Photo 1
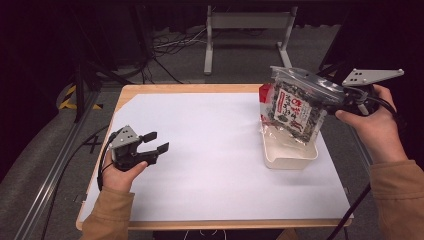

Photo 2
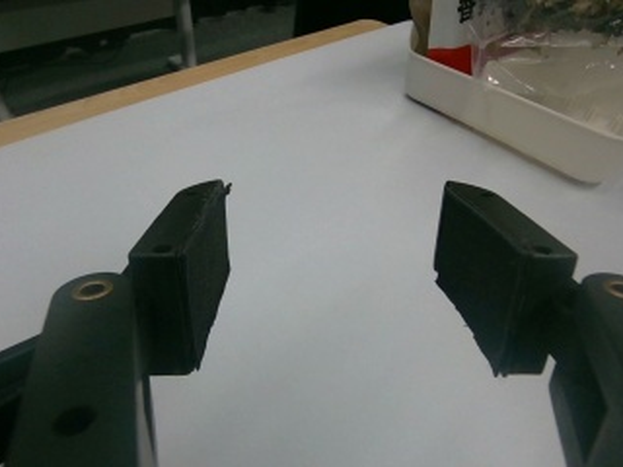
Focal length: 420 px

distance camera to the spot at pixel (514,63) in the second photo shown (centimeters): 39.3
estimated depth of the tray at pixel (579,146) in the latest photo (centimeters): 34.5
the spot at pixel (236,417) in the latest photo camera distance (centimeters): 20.2
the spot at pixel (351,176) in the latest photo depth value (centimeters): 35.0
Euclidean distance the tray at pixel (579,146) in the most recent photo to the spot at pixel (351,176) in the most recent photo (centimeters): 18.7
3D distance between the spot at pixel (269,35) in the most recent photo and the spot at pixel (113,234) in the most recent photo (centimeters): 225.7
